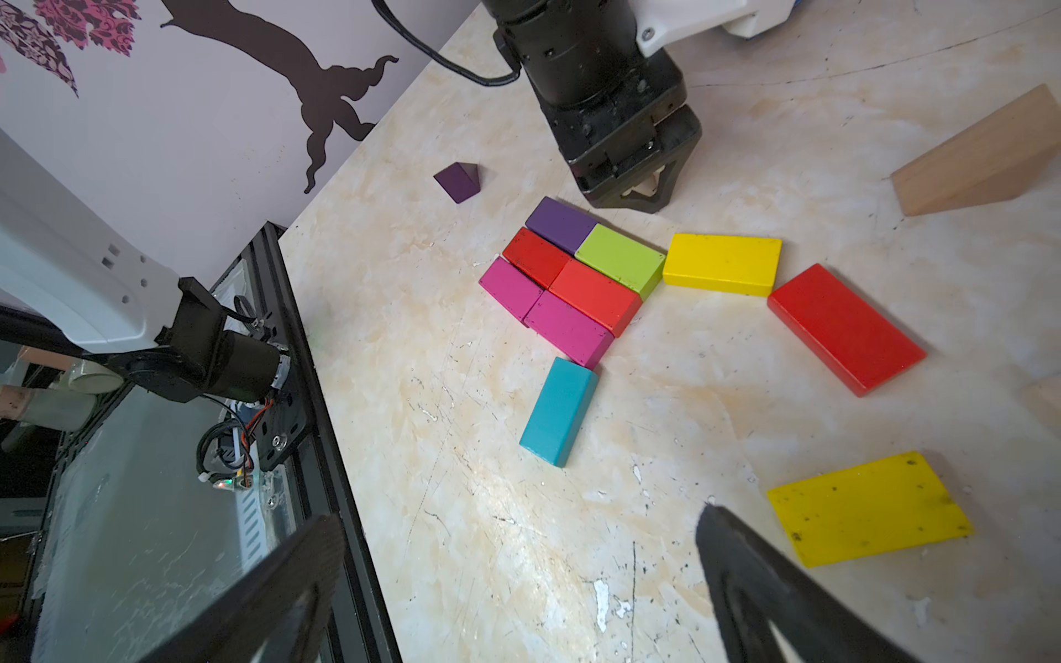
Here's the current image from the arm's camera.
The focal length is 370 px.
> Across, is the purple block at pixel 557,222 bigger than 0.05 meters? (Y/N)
N
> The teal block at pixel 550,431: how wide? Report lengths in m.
roughly 0.032 meters
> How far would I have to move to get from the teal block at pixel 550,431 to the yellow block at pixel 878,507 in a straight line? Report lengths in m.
roughly 0.156 meters
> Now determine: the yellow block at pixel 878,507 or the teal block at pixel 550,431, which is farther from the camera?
the teal block
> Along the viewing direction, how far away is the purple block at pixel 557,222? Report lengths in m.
roughly 0.304 meters
